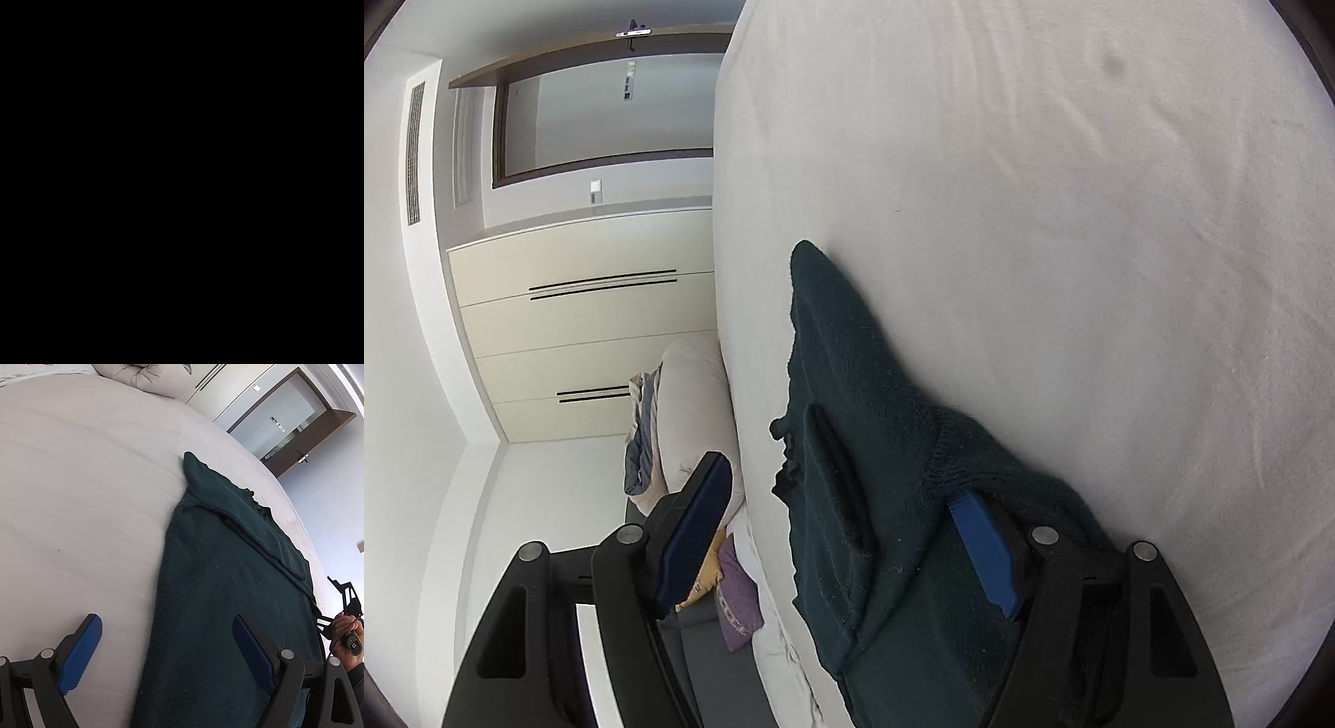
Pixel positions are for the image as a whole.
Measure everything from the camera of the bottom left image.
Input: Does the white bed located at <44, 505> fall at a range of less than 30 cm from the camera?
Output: Yes.
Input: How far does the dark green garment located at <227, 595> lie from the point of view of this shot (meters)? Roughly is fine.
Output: 0.21 m.
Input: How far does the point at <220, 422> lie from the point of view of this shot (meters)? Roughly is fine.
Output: 2.36 m.
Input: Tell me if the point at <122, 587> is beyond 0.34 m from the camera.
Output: No.
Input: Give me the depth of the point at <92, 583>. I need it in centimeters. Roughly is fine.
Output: 13 cm.
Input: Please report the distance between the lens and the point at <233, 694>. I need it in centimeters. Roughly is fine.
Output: 14 cm.
